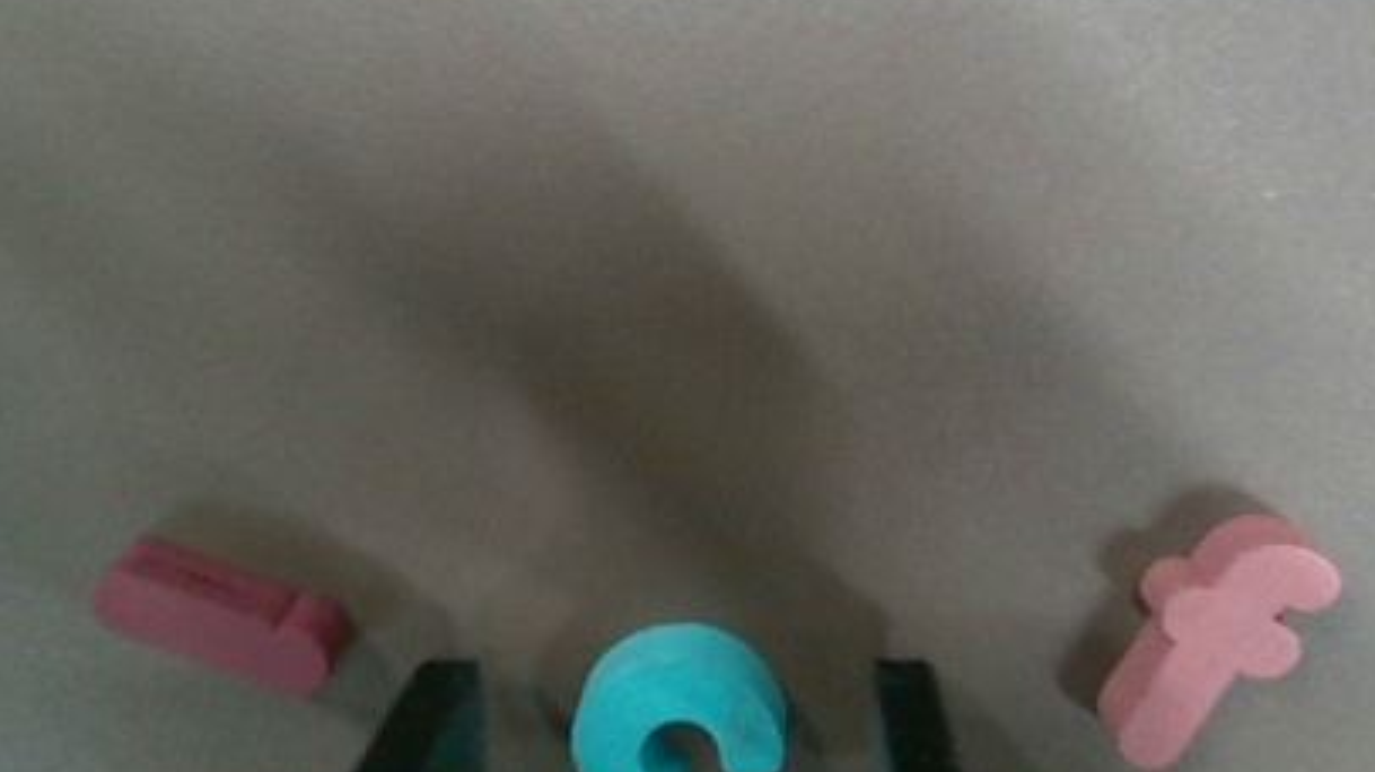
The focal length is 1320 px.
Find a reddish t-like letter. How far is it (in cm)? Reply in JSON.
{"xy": [1220, 634], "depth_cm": 14.9}
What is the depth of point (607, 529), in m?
0.154
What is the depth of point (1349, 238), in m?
0.145
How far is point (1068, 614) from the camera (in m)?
0.157
